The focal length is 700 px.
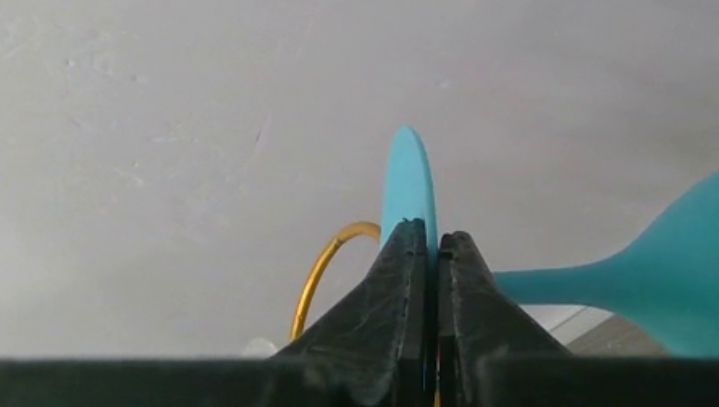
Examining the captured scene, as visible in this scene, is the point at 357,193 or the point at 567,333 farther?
the point at 567,333

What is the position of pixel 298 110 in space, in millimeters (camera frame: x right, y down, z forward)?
(-31, -49, 373)

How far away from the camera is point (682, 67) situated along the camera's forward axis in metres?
0.36

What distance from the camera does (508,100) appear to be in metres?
0.37

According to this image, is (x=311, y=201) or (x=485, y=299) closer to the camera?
(x=485, y=299)

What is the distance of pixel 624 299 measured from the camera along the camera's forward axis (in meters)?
0.15

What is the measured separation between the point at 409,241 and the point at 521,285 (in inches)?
1.24

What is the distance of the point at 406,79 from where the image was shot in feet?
1.17

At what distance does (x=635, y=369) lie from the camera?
0.03 metres

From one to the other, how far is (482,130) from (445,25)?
85 millimetres

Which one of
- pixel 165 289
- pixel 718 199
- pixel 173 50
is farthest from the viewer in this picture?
pixel 165 289

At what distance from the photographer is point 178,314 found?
22.15 inches

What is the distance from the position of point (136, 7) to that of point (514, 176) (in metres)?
0.24

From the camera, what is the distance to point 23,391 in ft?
0.12

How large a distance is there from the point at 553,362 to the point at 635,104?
38.4 cm

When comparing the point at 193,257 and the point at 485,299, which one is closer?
the point at 485,299

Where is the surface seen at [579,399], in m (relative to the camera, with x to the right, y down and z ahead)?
(0.011, 0.009, 0.033)

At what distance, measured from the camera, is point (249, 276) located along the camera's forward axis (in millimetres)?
518

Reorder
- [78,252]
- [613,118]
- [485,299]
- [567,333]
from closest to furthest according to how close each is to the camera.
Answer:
[485,299] → [613,118] → [78,252] → [567,333]

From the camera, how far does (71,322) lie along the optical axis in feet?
1.84

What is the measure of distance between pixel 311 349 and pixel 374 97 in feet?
0.96

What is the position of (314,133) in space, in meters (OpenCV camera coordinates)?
(-0.023, -0.039, 0.389)

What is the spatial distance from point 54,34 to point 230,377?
0.33 m
